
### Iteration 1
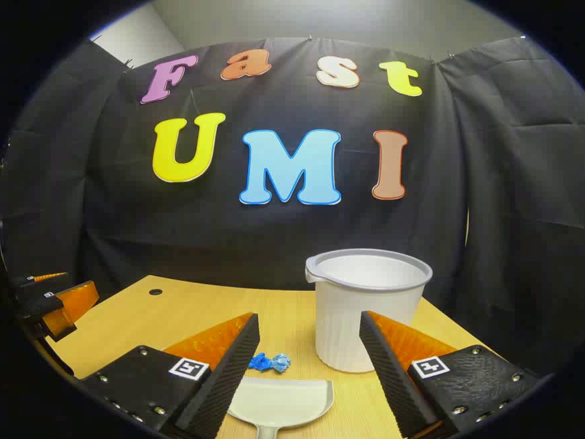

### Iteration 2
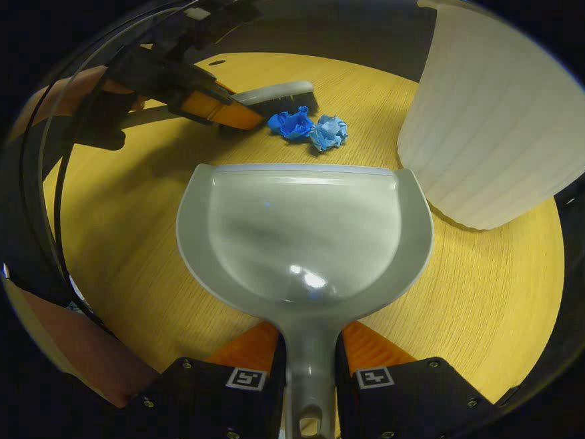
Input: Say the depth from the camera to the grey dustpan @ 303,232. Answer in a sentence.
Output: Measured from the camera, the grey dustpan @ 303,232 is 17.5 cm away.
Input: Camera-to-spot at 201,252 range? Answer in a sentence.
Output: The spot at 201,252 appears at a camera distance of 15.3 cm.
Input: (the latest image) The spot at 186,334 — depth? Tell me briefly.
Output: The depth of the spot at 186,334 is 16.3 cm.
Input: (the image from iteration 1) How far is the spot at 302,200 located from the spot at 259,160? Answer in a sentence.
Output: distance from the spot at 302,200 to the spot at 259,160 is roughly 18.5 cm
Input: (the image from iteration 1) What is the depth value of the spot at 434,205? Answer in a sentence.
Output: The spot at 434,205 lies at roughly 60.8 cm from the camera.
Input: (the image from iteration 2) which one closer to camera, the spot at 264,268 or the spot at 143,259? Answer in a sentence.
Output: Weighing the spot at 264,268 against the spot at 143,259 for camera distance, the nearer is the spot at 264,268.
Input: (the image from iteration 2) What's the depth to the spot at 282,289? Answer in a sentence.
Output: Seen from the camera, the spot at 282,289 lies at a depth of 15.4 cm.
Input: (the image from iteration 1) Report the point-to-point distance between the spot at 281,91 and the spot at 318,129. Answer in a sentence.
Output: The distance separating the spot at 281,91 and the spot at 318,129 is roughly 20.2 cm.
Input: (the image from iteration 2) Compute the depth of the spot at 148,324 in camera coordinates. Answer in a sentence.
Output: Seen from the camera, the spot at 148,324 lies at a depth of 16.7 cm.
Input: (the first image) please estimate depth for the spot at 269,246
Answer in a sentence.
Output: Looking through the camera, the spot at 269,246 is about 64.4 cm away.
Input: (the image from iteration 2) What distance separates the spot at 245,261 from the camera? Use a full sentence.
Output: The distance between the camera and the spot at 245,261 comes out to 16.5 cm.
